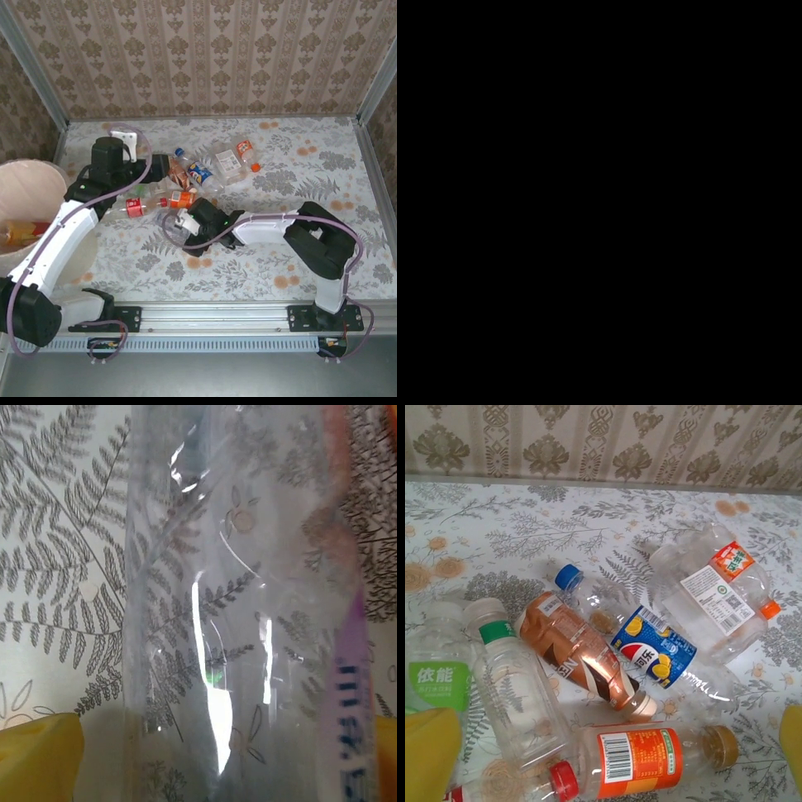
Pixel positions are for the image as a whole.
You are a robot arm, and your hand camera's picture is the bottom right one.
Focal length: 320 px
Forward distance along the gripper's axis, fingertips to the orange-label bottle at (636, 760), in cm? about 11.2cm
